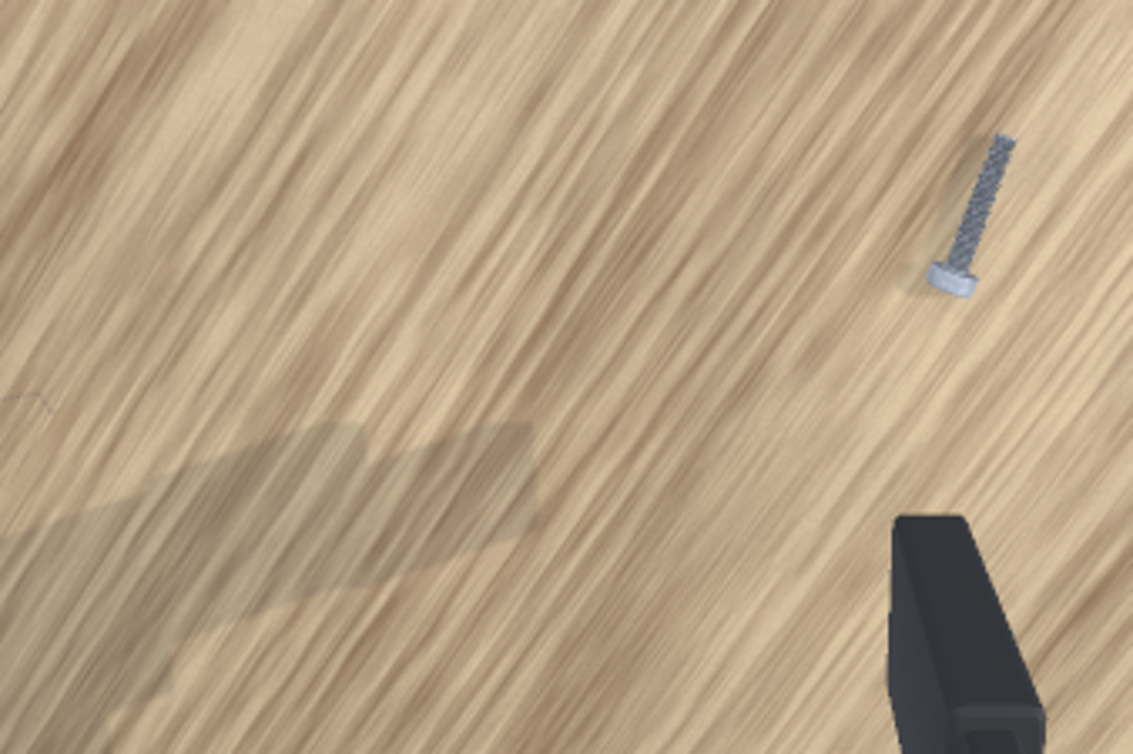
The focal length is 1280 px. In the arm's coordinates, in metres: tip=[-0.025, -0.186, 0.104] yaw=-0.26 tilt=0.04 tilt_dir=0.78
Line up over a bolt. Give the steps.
Bolt: pixel (973, 222)
Spot straight below the gripper: (908, 331)
Gap right in the picture ≈ 0.008 m
Gap up in the picture ≈ 0.019 m
Picture right, in the arm's axes = (cos(yaw), sin(yaw)) = (cos(-0.26), sin(-0.26)) = (0.966, -0.257)
Picture up, in the arm's axes = (-sin(yaw), cos(yaw)) = (0.257, 0.966)
Move = gap right * picture right + gap up * picture up = 0.008 * (0.966, -0.257) + 0.019 * (0.257, 0.966) = (0.013, 0.016) m
Goal = tip + move = (-0.025, -0.186) + (0.013, 0.016) = (-0.012, -0.170) m
Length of the move = sqrt(0.013^2 + 0.016^2) = 0.021 m
Lined up before moving (within 0.02 m)? 0.021 >= 0.02, so no
